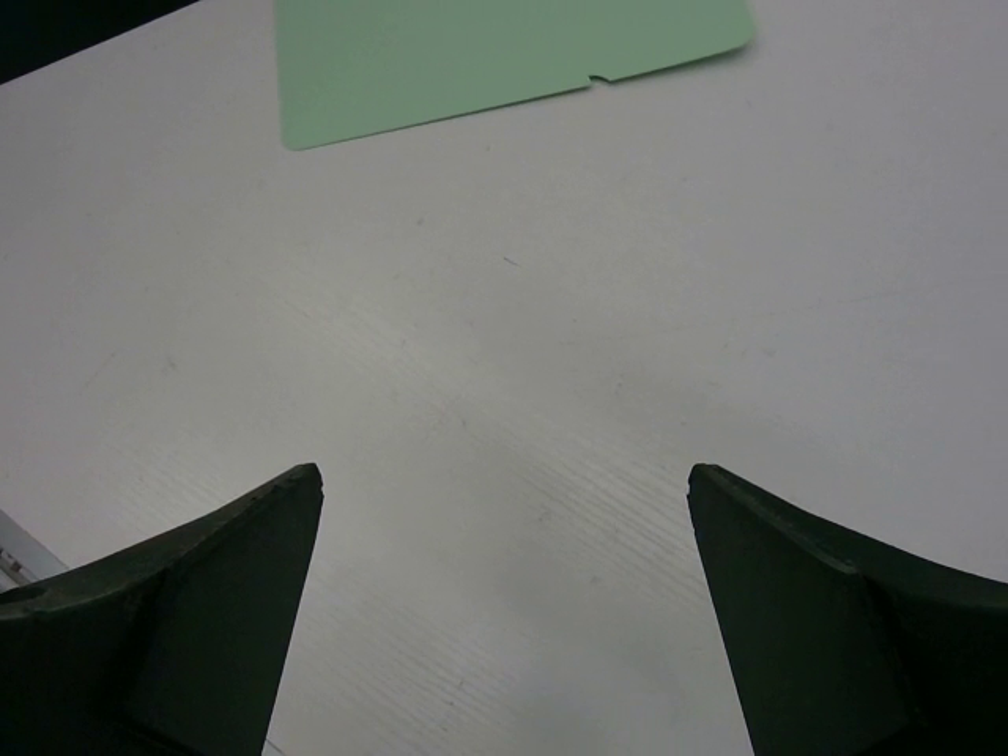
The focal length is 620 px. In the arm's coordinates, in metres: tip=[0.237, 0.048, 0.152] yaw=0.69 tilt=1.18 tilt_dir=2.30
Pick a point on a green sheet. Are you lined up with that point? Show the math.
Green sheet: at (369, 66)
Where the gripper would land if lowered straight down: (539, 542)
Gap right in the image ≈ -0.107 m
Gap up in the image ≈ 0.312 m
Image right, in the arm's axes = (cos(yaw), sin(yaw)) = (cos(0.69), sin(0.69)) = (0.771, 0.637)
Image up, in the arm's axes = (-sin(yaw), cos(yaw)) = (-0.637, 0.771)
Move = gap right × image right + gap up × image up = -0.107 × (0.771, 0.637) + 0.312 × (-0.637, 0.771) = (-0.281, 0.172) m
Goal = tip + move = (0.237, 0.048) + (-0.281, 0.172) = (-0.044, 0.220) m
Length of the move = √((-0.281)² + 0.172²) = 0.329 m
Lined up (within 0.02 m)? 0.329 ≥ 0.02, so no
